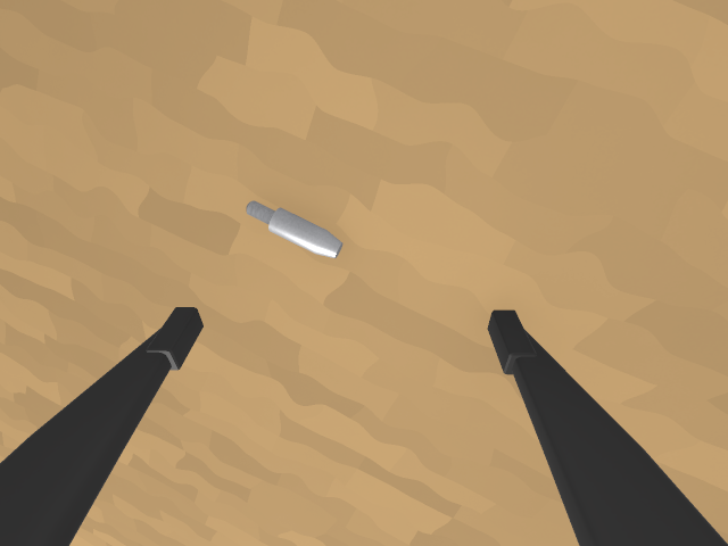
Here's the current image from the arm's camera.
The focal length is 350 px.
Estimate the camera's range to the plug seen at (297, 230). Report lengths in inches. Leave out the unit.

4.8

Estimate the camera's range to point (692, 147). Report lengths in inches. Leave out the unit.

3.7

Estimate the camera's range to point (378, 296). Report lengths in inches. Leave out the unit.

5.2

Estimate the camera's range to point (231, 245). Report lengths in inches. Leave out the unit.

5.5

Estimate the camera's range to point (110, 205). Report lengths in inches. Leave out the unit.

5.9

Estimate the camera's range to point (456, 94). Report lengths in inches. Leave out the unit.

4.0

